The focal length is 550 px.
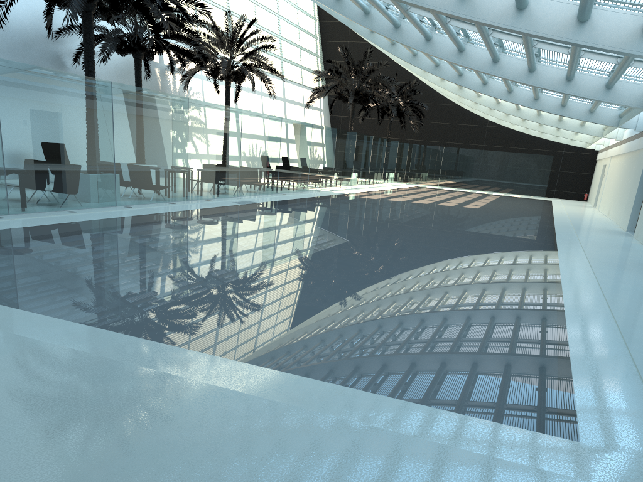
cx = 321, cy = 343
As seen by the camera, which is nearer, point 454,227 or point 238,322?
point 238,322

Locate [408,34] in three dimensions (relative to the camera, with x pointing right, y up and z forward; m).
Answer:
(2.37, 8.42, 14.94)

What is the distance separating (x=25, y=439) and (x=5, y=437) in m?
0.10

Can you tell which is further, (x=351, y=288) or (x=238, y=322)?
(x=351, y=288)

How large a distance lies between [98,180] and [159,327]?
336 inches

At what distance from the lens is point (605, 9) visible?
8320 millimetres

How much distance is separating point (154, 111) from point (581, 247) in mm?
10782

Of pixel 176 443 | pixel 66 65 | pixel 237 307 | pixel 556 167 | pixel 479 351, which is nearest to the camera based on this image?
pixel 176 443

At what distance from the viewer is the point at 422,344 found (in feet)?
17.2

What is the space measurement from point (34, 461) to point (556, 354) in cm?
451

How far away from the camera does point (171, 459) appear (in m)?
2.91

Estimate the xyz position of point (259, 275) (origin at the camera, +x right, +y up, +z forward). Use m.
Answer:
(-0.85, 0.92, 7.43)

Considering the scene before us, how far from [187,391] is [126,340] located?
1.24 metres

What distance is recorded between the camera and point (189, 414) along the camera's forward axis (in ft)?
11.1

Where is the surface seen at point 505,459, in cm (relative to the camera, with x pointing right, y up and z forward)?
(109, -69, 324)

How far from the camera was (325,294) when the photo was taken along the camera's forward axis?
6.73 metres

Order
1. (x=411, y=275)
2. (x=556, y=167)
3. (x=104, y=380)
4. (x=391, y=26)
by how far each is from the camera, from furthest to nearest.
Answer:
(x=556, y=167)
(x=391, y=26)
(x=411, y=275)
(x=104, y=380)

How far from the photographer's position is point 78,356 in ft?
13.5

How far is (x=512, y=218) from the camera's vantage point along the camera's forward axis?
1938cm

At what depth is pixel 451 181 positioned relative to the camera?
3785 cm

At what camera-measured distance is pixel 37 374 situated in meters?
3.75

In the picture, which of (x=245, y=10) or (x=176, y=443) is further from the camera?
(x=245, y=10)

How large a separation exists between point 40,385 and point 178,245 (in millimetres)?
5775
